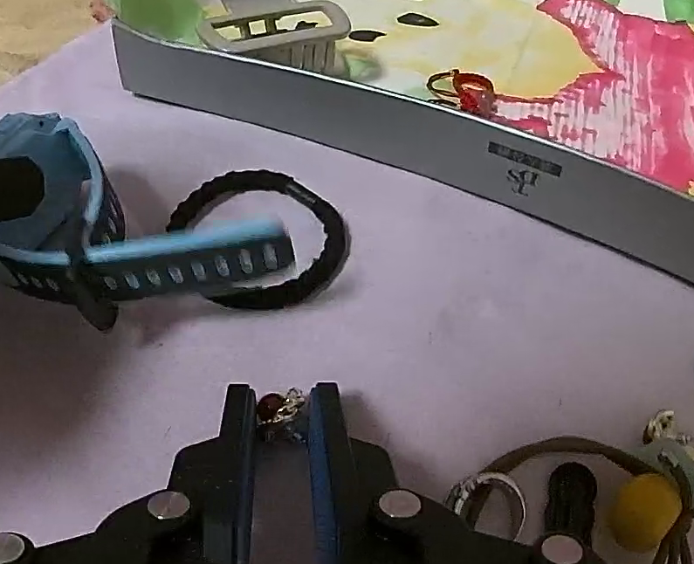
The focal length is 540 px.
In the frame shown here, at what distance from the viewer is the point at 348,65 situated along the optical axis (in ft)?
0.770

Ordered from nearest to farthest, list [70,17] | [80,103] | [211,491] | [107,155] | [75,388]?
[211,491], [75,388], [107,155], [80,103], [70,17]

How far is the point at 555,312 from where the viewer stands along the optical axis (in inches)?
5.94

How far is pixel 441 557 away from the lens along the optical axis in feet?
0.214

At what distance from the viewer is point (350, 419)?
0.423 ft

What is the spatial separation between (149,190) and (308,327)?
0.268 ft

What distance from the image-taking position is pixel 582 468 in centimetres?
12.0

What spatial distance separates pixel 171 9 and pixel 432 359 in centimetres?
20.3

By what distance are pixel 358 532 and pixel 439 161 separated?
5.05 inches

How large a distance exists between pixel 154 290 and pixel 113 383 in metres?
0.028

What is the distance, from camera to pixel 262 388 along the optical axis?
13.3cm

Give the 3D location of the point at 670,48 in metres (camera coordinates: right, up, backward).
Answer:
(0.207, 0.140, -0.267)

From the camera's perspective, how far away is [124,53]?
204 mm

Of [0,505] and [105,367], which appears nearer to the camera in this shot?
[0,505]

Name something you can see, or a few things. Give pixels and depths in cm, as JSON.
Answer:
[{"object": "small earring", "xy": [280, 414], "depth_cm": 12.0}, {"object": "tray", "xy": [532, 182], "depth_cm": 16.0}]

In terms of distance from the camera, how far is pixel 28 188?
0.433ft

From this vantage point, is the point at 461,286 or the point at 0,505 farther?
the point at 461,286

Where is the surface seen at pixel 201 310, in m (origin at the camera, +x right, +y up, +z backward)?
(-0.041, -0.008, -0.147)
